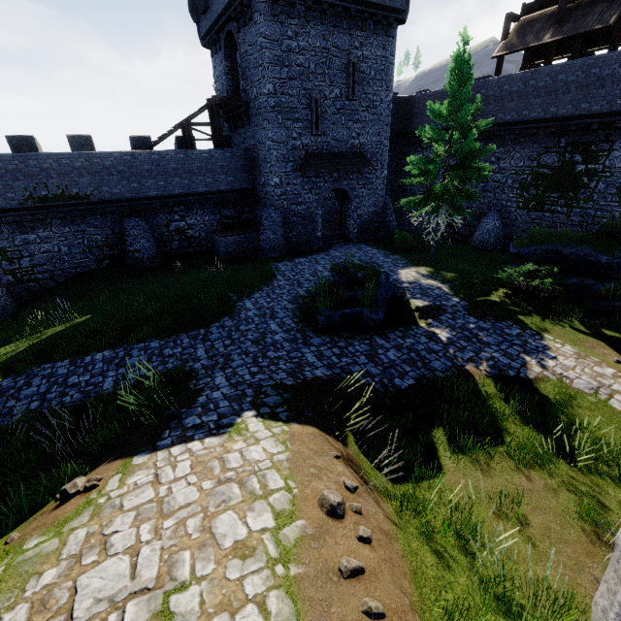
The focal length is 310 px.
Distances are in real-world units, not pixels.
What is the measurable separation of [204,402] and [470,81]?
1802 cm

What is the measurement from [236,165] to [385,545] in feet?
74.4

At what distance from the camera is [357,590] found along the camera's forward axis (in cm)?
274

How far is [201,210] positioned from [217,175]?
2.62 metres

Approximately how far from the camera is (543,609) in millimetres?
4078

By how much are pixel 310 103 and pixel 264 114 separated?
10.0ft

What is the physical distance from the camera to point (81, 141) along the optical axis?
2012 centimetres

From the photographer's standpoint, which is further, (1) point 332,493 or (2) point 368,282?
(2) point 368,282

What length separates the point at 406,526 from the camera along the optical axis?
465 cm

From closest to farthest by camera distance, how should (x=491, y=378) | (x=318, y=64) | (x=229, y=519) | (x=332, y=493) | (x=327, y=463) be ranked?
1. (x=229, y=519)
2. (x=332, y=493)
3. (x=327, y=463)
4. (x=491, y=378)
5. (x=318, y=64)

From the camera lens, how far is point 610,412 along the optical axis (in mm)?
8102

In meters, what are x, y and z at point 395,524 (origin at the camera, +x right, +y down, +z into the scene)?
(1.23, 3.10, 4.50)

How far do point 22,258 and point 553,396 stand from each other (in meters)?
25.7

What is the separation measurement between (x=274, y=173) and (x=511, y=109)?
15.3 metres

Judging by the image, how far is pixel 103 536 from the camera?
10.7ft

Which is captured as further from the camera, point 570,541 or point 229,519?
point 570,541

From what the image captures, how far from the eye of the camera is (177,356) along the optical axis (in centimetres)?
1055

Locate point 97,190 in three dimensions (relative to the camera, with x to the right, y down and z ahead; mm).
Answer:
(-12411, -6983, 18094)

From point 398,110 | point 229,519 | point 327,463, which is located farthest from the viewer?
point 398,110

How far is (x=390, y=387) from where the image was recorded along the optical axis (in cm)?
878

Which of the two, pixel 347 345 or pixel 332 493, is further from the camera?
pixel 347 345

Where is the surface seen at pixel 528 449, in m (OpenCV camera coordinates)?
(4.68, 2.99, 6.67)

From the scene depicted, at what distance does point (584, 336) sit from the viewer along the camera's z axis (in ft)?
37.6
